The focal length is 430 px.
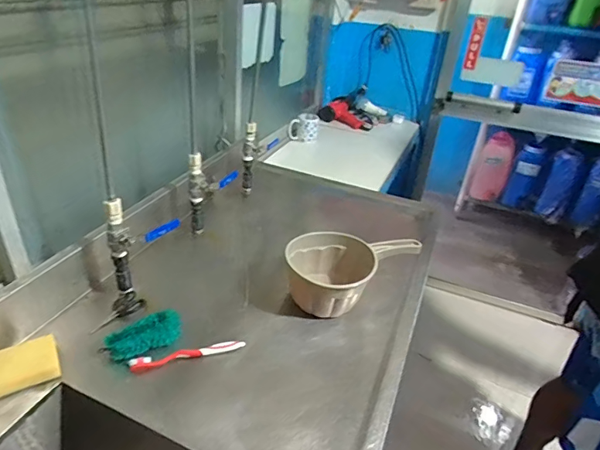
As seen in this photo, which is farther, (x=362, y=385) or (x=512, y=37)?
(x=512, y=37)

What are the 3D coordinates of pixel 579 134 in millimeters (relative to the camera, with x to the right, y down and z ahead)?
(1143, -372, 1788)

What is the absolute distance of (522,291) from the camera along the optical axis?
2.395 m

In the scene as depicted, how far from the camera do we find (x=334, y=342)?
2.673 feet

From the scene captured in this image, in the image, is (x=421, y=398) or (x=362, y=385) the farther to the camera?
(x=421, y=398)

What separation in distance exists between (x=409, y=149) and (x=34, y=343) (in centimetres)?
166.4

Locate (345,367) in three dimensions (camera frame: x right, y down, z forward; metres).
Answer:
(0.081, 0.256, 0.772)

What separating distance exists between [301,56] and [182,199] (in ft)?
2.769

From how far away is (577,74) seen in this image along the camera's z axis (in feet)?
5.487

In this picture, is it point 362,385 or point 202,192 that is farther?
point 202,192

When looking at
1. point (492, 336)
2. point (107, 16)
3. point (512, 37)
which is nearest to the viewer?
point (107, 16)

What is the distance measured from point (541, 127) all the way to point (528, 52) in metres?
0.839

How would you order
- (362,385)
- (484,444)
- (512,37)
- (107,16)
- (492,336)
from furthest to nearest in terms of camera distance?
(512,37)
(492,336)
(484,444)
(107,16)
(362,385)

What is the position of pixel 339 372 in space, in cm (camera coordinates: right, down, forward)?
(7.0, 26.1, 76.3)

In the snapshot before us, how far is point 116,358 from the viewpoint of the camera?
688 mm

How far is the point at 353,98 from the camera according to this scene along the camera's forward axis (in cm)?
199.4

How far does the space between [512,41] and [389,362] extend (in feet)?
7.904

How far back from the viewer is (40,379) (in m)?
0.652

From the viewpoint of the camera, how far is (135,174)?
1.021 m

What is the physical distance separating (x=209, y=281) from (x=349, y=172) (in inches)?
32.35

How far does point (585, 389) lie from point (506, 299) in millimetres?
1162

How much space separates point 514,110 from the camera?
5.644 feet

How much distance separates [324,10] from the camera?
1774 millimetres
